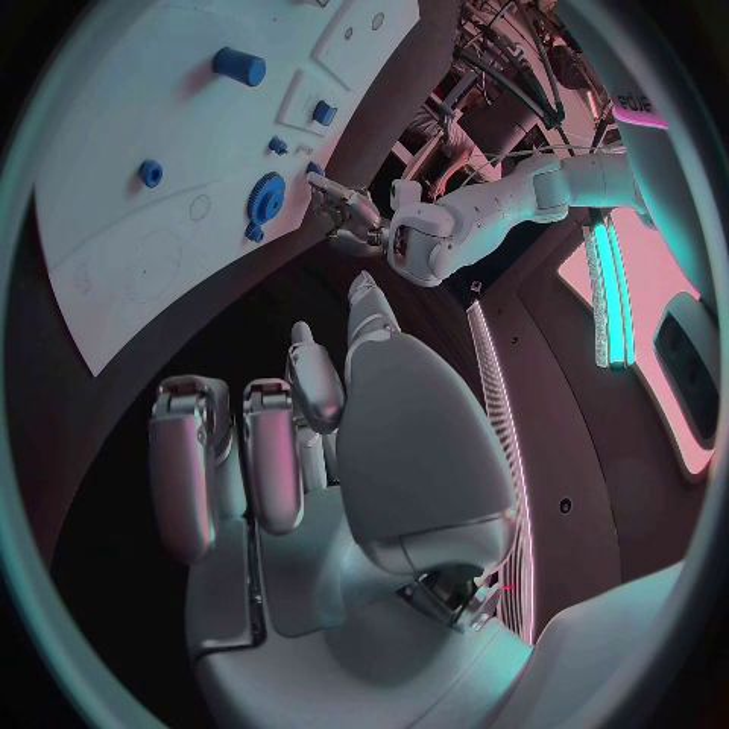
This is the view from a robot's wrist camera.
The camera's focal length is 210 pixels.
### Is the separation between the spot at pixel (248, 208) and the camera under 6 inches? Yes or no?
no

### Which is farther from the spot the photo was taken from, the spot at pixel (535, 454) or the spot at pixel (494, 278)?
spot at pixel (494, 278)

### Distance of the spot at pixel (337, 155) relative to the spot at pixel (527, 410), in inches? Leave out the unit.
70.6

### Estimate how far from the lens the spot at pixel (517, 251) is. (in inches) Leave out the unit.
83.4

